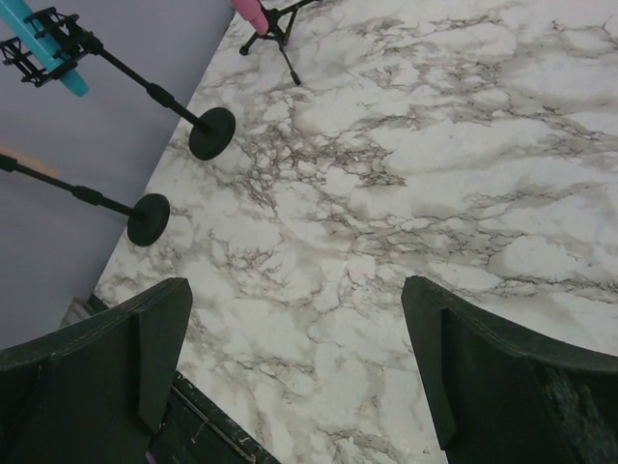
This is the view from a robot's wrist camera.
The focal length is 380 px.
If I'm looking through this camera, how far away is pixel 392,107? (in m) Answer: 0.538
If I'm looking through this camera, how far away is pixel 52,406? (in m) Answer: 0.069
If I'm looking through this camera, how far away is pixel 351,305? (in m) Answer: 0.474
